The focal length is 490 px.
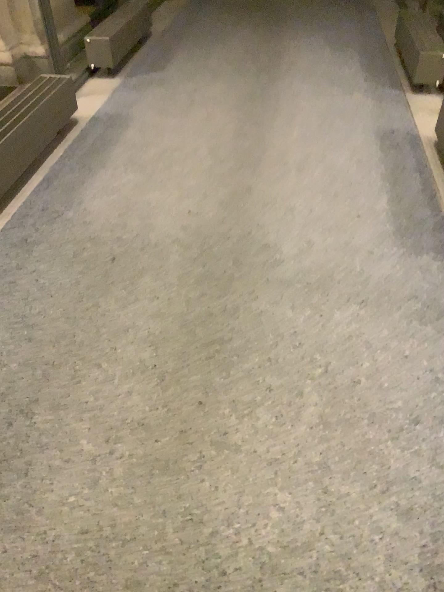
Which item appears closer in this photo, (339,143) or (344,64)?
(339,143)

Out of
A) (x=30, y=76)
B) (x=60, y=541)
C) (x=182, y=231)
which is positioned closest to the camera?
(x=60, y=541)

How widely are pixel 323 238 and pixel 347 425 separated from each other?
40.4 inches

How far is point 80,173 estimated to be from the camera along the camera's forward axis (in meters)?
2.77

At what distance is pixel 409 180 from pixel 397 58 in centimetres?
169

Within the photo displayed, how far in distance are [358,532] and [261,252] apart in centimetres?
125

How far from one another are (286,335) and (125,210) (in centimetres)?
113

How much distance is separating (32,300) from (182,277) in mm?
622

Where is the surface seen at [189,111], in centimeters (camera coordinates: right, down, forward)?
(-22, -126, 346)

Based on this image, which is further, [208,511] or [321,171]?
[321,171]

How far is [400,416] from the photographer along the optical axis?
1.59m

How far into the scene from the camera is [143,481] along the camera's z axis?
142 centimetres

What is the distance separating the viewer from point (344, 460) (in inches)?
57.9

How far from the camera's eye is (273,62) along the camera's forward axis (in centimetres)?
428

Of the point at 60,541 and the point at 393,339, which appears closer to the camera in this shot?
the point at 60,541

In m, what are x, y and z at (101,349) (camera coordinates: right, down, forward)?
(-0.44, 0.22, 1.80)

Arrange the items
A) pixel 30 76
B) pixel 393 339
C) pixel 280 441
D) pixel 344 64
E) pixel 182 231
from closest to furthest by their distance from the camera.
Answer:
pixel 280 441
pixel 393 339
pixel 182 231
pixel 30 76
pixel 344 64

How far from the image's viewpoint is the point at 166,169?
2.82 meters

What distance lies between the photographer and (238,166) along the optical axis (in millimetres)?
2848

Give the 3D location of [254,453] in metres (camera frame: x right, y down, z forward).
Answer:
(0.10, 0.50, 1.49)

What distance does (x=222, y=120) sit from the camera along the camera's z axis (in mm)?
3346

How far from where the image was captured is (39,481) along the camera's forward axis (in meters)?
1.42

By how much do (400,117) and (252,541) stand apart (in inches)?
120
